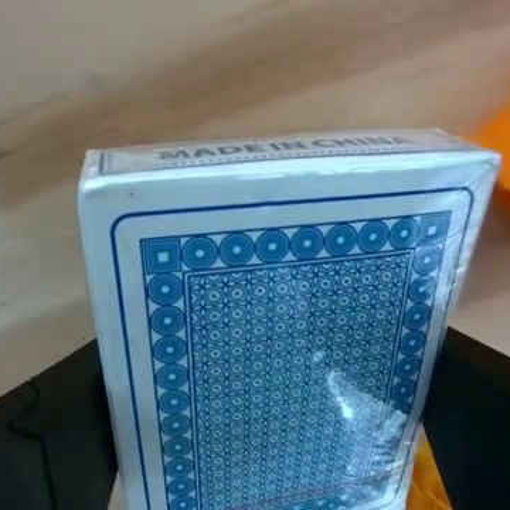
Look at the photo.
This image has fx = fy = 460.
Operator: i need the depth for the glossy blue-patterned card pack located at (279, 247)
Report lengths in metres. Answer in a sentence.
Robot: The picture puts the glossy blue-patterned card pack located at (279, 247) at a depth of 0.069 m.
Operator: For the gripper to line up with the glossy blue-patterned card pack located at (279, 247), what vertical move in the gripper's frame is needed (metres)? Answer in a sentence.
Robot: According to the wrist camera, the glossy blue-patterned card pack located at (279, 247) sits relative to the claw's center line at 0.033 m up.
